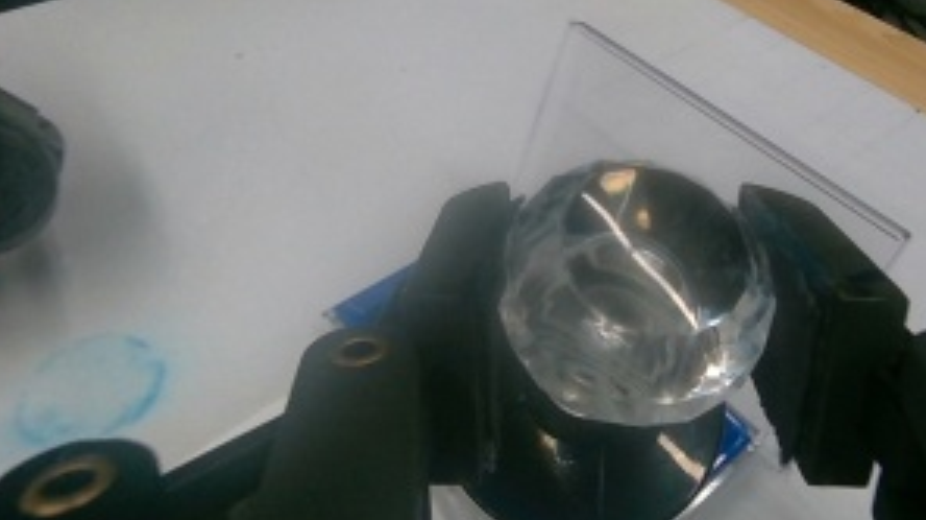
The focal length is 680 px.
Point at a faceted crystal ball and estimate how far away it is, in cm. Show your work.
Position in the image: (636, 299)
Edge pixels: (505, 294), (771, 294)
Size in the image = 771 - 505 = 266 px
Real size: about 3.5 cm
Distance from the camera = focal length * real size / size in the image = 680 * 3.5 / 266 = 8.9 cm
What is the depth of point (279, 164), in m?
0.325
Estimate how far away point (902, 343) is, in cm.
7.7
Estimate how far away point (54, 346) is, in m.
0.254
